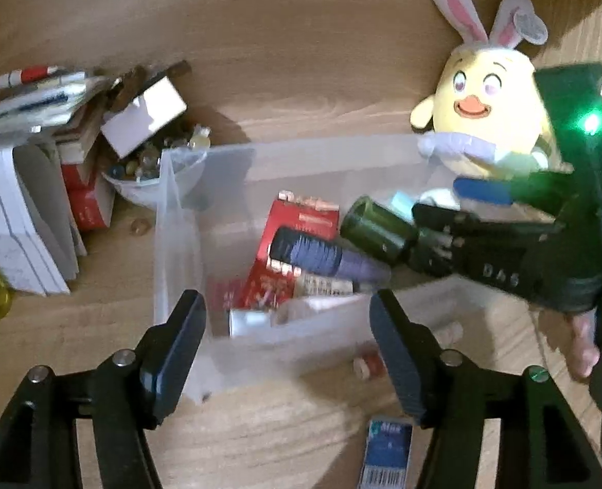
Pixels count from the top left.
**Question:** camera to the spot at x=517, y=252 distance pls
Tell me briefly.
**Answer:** Roughly 12.5 cm from the viewpoint.

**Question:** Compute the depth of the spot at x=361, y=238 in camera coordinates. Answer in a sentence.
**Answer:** The camera is 23.6 cm from the spot at x=361, y=238.

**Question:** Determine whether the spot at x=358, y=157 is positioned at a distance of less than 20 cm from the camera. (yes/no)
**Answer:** no

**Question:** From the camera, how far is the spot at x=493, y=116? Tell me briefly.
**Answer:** Somewhere near 27.7 cm.

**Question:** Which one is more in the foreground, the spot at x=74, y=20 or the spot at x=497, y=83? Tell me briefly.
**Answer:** The spot at x=74, y=20, by the look of it.

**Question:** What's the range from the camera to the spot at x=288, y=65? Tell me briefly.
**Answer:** Depth: 30.2 cm.

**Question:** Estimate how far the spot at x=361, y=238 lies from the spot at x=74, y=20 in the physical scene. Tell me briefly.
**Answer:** Best guess: 33.3 cm.

